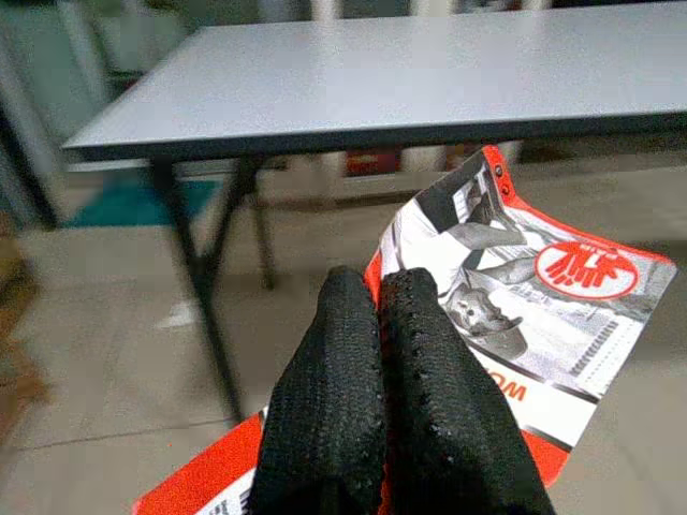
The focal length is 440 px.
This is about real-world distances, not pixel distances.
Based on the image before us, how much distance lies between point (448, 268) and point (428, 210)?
19mm

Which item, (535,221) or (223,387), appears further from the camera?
(223,387)

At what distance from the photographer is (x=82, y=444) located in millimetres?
867

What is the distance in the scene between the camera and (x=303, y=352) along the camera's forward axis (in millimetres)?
70

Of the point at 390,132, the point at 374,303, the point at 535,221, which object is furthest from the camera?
the point at 390,132

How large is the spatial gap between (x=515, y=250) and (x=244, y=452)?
93 mm

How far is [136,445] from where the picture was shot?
860 millimetres

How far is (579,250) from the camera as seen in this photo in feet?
0.428

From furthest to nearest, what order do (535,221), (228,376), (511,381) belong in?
(228,376), (535,221), (511,381)

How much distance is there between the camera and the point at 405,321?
7.4cm

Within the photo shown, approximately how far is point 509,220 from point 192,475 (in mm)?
109

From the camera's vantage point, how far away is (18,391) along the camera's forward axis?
36.22 inches

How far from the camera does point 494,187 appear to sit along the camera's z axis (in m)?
0.139

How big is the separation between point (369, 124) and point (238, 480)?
14.39 inches

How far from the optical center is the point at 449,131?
1.348 feet

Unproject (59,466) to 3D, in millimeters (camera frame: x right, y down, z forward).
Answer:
(-548, 413, 837)

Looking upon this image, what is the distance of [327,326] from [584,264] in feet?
0.305

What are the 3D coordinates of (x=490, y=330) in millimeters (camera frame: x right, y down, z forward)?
(38, 21, 113)

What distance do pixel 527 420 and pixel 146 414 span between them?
0.995 meters

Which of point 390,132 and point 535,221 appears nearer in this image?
point 535,221

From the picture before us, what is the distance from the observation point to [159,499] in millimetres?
81

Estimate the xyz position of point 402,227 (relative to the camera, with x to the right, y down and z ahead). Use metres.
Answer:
(0.017, -0.007, 0.123)

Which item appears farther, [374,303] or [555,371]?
[555,371]
